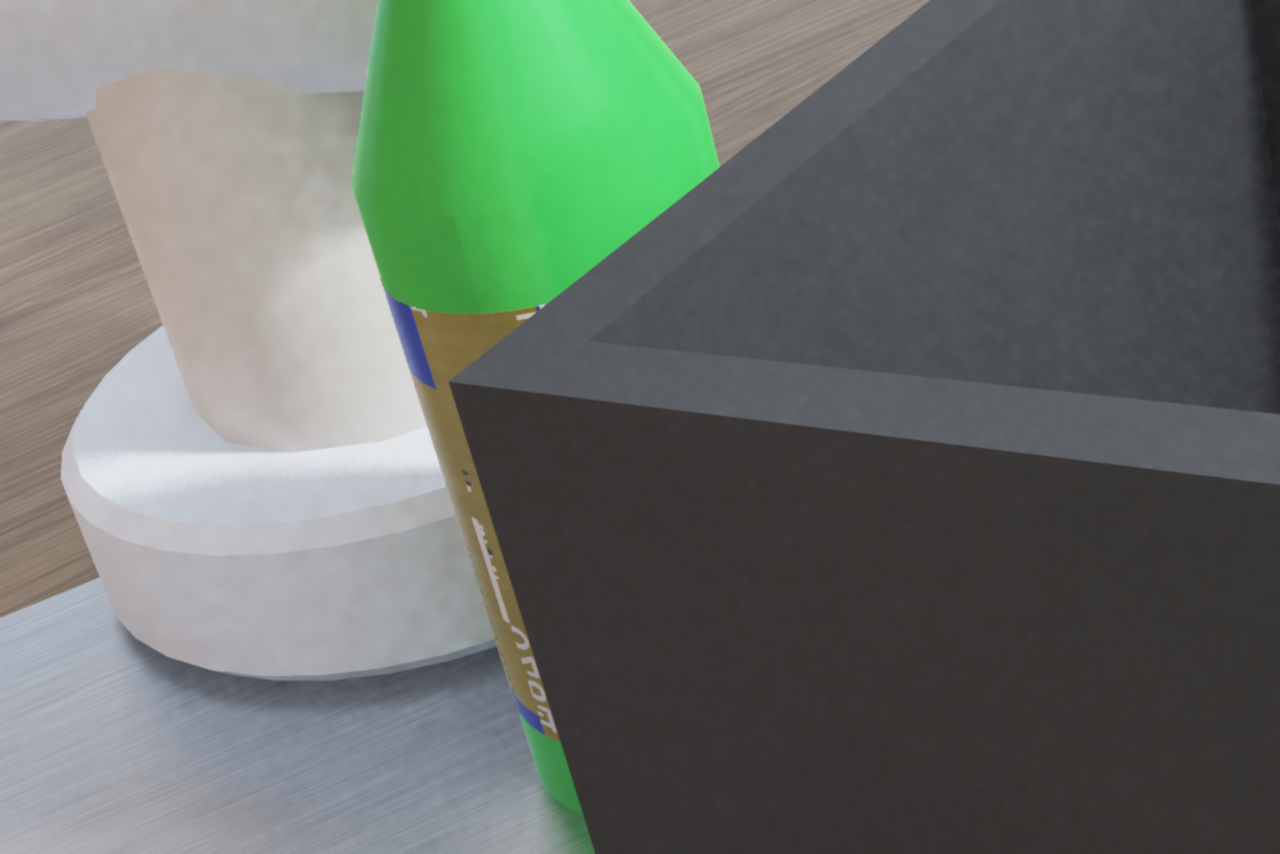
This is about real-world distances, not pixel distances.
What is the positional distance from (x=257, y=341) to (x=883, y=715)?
0.727ft

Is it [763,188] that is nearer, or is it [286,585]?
[763,188]

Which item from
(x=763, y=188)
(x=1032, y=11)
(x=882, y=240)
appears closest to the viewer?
(x=763, y=188)

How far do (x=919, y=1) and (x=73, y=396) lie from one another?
0.895 feet

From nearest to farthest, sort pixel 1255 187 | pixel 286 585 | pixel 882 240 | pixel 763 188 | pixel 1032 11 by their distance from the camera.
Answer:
pixel 763 188
pixel 882 240
pixel 1032 11
pixel 1255 187
pixel 286 585

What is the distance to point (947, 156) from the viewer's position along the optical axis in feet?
1.102

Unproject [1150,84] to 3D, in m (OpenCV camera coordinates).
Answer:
(0.080, -0.053, 0.382)

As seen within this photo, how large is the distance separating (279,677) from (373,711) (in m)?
0.024

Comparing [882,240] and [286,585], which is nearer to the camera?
[882,240]

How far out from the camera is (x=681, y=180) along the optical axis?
14.05 inches

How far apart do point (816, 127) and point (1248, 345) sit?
135mm

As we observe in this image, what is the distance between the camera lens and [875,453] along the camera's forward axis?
0.244 metres

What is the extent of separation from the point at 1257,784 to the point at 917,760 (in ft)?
0.132

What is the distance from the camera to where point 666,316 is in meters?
0.289

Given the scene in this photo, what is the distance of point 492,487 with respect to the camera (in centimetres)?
28.2

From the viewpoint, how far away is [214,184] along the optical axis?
442mm

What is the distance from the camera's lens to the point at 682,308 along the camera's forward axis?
291 mm

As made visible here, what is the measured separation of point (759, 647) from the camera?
270 millimetres

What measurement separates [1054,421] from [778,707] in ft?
0.177

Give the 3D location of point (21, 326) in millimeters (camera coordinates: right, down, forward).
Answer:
(-167, -27, 661)

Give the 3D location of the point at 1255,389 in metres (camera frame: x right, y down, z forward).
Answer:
(0.107, -0.007, 0.426)

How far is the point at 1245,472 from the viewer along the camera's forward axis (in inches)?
8.68
